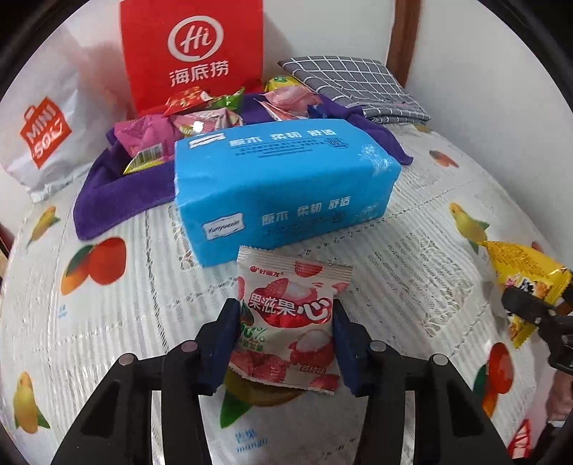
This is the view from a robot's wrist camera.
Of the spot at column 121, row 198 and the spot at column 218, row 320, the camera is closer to the spot at column 218, row 320.
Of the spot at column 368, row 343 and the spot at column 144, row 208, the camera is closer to the spot at column 368, row 343.
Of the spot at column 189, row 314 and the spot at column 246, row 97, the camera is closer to the spot at column 189, row 314.
